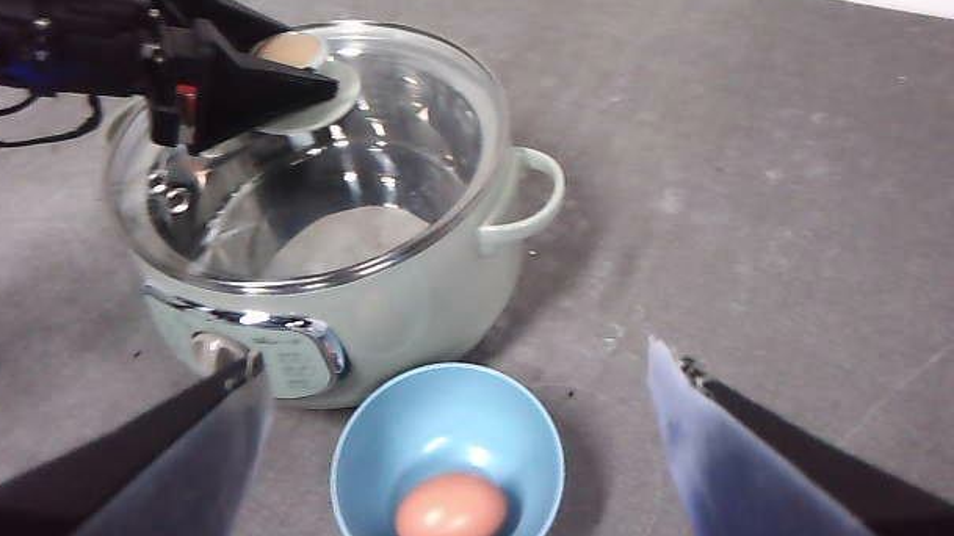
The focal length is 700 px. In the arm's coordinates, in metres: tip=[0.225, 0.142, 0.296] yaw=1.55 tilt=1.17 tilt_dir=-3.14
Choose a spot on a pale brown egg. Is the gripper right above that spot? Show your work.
Pale brown egg: at (453, 514)
Spot straight below the gripper: below the picture
Offset right in the picture ≈ -0.016 m
Offset up in the picture ≈ 0.082 m
Picture right, in the arm's axes = (cos(yaw), sin(yaw)) = (cos(1.55), sin(1.55)) = (0.021, 1.000)
Picture up, in the arm's axes = (-sin(yaw), cos(yaw)) = (-1.000, 0.021)
Move = offset right × picture right + offset up × picture up = -0.016 × (0.021, 1.000) + 0.082 × (-1.000, 0.021) = (-0.082, -0.014) m
Goal = tip + move = (0.225, 0.142) + (-0.082, -0.014) = (0.143, 0.128) m
Distance to move = √((-0.082)² + (-0.014)²) = 0.083 m
Lined up (within 0.02 m)? 0.083 ≥ 0.02, so no
